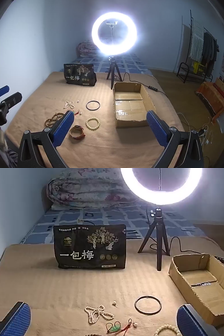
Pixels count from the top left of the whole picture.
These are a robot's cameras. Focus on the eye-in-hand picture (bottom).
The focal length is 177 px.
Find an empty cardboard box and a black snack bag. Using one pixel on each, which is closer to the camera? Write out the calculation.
Empty cardboard box: pixel (210, 286), depth ≈ 46.7 cm
Black snack bag: pixel (90, 246), depth ≈ 56.4 cm
Comparison: 46.7 < 56.4
Closer to the camera: empty cardboard box
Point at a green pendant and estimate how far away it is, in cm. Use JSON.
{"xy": [117, 328], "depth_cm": 37.4}
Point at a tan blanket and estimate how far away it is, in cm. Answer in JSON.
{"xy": [50, 291], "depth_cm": 48.6}
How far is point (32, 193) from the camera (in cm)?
100.3
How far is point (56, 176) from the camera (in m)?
1.146
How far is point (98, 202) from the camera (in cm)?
127.1
